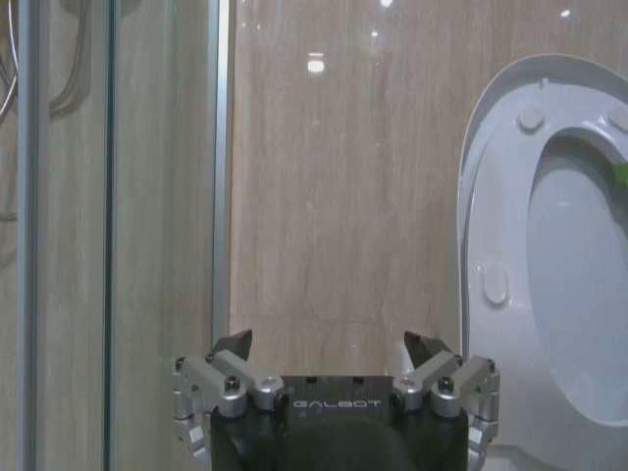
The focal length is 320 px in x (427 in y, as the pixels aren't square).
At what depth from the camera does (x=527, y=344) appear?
401 millimetres

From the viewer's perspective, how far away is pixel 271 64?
0.781m

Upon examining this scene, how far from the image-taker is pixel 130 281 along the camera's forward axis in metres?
0.422

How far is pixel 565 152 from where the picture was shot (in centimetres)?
50.0

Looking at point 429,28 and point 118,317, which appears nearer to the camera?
point 118,317

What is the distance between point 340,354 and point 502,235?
0.441m

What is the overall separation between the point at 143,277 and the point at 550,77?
0.702m

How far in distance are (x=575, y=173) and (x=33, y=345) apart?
0.719 metres

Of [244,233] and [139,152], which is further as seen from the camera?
[244,233]

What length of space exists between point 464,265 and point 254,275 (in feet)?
1.610

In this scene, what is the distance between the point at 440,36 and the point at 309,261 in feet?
1.717

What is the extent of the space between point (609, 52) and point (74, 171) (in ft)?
3.613

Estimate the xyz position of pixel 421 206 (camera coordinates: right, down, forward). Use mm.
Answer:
(252, -63, 768)

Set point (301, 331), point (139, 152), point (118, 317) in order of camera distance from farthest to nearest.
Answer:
point (301, 331), point (139, 152), point (118, 317)

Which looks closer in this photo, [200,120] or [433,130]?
[200,120]

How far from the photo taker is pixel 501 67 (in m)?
0.776

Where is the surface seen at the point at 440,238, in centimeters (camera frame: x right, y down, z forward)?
(29.7, -0.5, 76.8)

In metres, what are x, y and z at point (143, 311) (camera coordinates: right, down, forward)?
(-0.255, 0.077, 0.469)

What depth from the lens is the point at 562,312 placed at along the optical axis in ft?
1.573

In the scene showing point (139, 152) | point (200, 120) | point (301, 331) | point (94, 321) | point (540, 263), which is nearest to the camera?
point (94, 321)

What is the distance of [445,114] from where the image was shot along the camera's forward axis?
773 mm

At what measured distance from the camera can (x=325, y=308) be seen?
0.770 metres

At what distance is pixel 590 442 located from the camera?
40.2 centimetres
